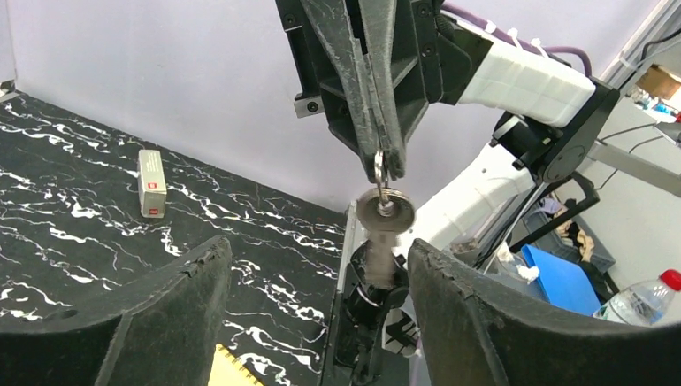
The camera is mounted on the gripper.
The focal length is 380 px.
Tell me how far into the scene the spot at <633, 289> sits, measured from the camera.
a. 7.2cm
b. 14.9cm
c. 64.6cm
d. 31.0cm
c.
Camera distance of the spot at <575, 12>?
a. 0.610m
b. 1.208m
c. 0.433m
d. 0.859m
a.
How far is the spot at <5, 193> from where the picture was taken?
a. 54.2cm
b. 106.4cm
a.
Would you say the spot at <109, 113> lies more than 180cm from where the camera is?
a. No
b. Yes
a.
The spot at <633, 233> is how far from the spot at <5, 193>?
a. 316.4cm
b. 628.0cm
a.
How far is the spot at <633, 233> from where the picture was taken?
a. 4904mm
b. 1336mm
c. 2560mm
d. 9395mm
c.
